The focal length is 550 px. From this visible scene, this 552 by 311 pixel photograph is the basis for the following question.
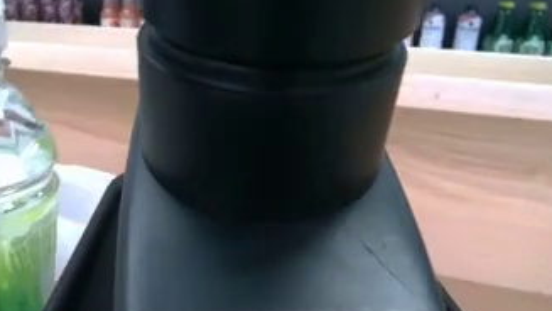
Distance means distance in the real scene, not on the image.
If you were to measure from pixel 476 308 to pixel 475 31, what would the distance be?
4.805 feet

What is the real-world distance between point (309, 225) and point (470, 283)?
1.370ft

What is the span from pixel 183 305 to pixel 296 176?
20mm

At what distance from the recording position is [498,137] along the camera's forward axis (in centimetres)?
41.8

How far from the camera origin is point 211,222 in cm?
6.9

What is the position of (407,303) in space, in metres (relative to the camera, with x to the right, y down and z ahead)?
(0.014, 0.016, 0.063)

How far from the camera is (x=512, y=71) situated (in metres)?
0.34

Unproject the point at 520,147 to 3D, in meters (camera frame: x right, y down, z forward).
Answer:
(0.168, -0.004, 0.416)

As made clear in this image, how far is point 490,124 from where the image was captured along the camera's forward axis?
416 millimetres

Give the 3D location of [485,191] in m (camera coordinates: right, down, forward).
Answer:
(0.151, 0.028, 0.431)

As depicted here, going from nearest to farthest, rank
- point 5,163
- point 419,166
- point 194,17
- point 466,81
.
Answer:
point 194,17, point 5,163, point 466,81, point 419,166

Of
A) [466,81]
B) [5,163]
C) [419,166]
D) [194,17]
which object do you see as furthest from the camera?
[419,166]

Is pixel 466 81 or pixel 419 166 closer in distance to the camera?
pixel 466 81

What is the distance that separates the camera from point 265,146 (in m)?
0.06

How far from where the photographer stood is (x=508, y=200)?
0.43 metres

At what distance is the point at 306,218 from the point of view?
7.1 centimetres

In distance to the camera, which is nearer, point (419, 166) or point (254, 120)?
point (254, 120)

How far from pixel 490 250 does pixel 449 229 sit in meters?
0.03

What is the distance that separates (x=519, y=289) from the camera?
0.45m

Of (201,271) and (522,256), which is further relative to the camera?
(522,256)

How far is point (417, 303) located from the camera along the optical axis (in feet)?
0.21

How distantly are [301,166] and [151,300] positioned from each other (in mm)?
23

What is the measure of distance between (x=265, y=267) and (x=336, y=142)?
0.055 ft
